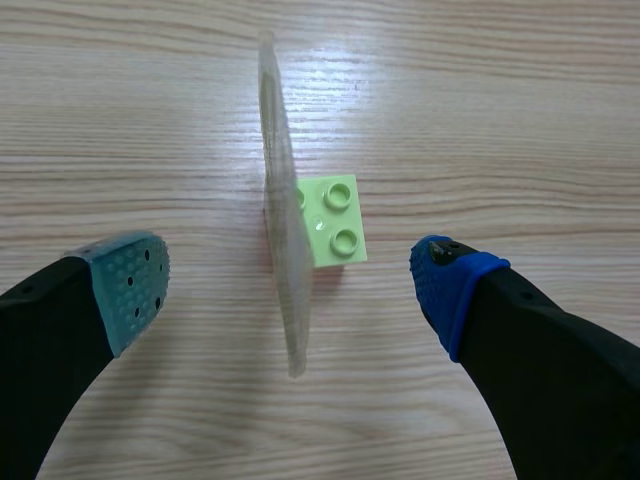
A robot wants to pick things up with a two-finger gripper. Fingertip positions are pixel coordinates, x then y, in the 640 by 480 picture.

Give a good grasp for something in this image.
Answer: [[267, 237], [370, 221]]

